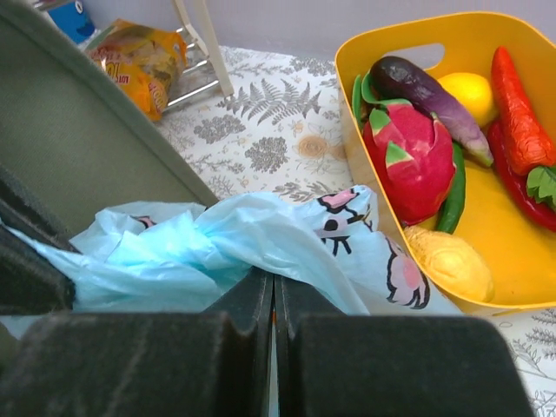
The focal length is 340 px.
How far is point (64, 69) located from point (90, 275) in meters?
0.14

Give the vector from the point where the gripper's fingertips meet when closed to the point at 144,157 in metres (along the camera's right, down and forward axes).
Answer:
(-0.091, -0.057, 0.086)

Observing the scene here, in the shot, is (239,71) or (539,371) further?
(239,71)

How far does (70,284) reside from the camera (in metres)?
0.10

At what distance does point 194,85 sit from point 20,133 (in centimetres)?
40.8

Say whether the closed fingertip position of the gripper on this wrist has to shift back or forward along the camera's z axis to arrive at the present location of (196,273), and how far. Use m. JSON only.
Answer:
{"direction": "back", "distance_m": 0.041}

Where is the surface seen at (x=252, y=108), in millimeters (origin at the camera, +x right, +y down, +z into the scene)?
(-38, -153, 502)

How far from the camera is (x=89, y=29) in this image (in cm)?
67.2

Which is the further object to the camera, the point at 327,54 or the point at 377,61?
the point at 327,54

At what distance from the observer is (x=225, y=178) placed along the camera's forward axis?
439 mm

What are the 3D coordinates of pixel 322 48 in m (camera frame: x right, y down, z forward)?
(0.072, -0.267, 0.552)

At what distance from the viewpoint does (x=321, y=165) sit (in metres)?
0.43

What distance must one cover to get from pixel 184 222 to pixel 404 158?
247 mm

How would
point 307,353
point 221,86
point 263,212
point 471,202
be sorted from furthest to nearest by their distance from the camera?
point 221,86
point 471,202
point 263,212
point 307,353

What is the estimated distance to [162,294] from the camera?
10.9cm

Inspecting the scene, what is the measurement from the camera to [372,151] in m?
0.33

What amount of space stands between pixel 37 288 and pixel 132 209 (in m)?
0.07

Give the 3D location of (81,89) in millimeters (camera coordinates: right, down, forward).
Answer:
(-113, -70, 193)

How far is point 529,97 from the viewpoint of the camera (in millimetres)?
356

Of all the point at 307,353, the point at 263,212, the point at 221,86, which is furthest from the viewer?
the point at 221,86

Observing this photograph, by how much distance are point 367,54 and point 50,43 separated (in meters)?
0.32

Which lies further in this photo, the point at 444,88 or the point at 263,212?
the point at 444,88

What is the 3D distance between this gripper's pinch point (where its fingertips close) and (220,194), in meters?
0.29

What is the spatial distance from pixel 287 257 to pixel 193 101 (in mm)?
482

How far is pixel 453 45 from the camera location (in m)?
0.39

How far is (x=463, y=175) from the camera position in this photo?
35.8 centimetres

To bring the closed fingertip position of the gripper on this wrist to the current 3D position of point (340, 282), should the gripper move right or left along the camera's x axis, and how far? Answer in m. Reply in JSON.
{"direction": "right", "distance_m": 0.020}
